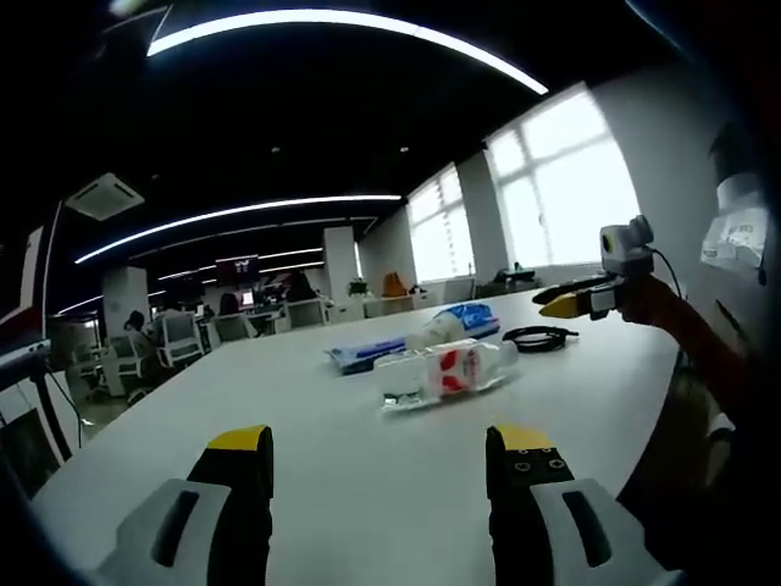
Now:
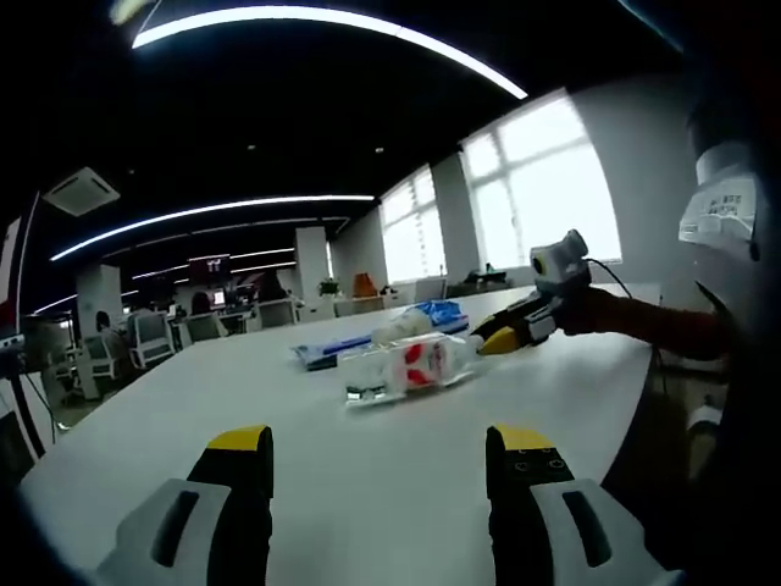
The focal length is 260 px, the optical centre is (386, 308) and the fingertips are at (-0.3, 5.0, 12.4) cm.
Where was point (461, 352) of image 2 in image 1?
[495, 358]
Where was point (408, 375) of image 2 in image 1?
[443, 381]
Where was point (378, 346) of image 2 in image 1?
[414, 352]
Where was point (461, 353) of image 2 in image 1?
[495, 359]
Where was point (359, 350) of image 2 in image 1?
[396, 356]
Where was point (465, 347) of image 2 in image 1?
[498, 353]
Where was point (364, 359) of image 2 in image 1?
[401, 365]
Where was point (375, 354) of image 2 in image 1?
[412, 361]
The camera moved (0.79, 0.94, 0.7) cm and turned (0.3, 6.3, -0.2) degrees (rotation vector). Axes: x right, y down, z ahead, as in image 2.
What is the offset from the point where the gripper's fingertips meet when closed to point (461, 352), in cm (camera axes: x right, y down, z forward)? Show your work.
In image 1: (495, 358)
Lens distortion: small
Without the rotation = (495, 358) rotated by (-0.3, -6.3, 0.2) degrees = (463, 358)
Disparity in y = 358 − 352 = 6 px, too small to triangulate
Depth ≈ 28.6 cm
Right of the camera ≈ 8.6 cm
Down from the camera ≈ 5.0 cm
From the fingertips = (right, down, depth) − fingertips = (8.6, 5.0, 28.6) − (-0.3, 5.0, 12.4) = (8.9, 0.0, 16.2) cm
Between the fingers? no
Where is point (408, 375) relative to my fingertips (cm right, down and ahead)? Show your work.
In image 1: (443, 381)
Lens distortion: small
Without the rotation = (443, 381) rotated by (-0.3, -6.3, 0.2) degrees = (413, 381)
Disparity in y = 381 − 375 = 6 px, too small to triangulate
Depth ≈ 26.7 cm
Right of the camera = (x − centre x) × depth ÷ focal length = (408 − 386) × 26.7 ÷ 260 = 2.3 cm
Down from the camera = (y − centre y) × depth ÷ focal length = (375 − 308) × 26.7 ÷ 260 = 6.9 cm
From the fingertips = (right, down, depth) − fingertips = (2.3, 6.9, 26.7) − (-0.3, 5.0, 12.4) = (2.6, 1.9, 14.3) cm
Between the fingers? no
